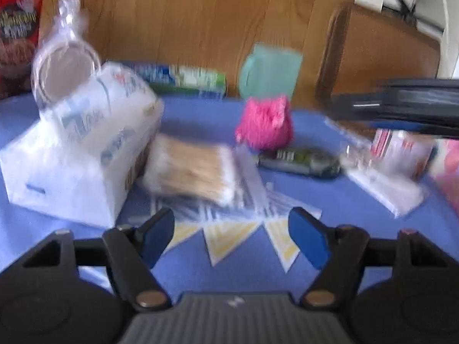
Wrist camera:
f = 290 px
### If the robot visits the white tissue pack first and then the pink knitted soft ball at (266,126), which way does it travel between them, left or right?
Right.

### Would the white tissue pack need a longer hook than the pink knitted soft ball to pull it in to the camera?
No.

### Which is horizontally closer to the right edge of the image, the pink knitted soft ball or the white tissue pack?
The pink knitted soft ball.

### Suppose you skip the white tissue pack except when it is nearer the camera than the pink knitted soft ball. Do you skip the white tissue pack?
No.

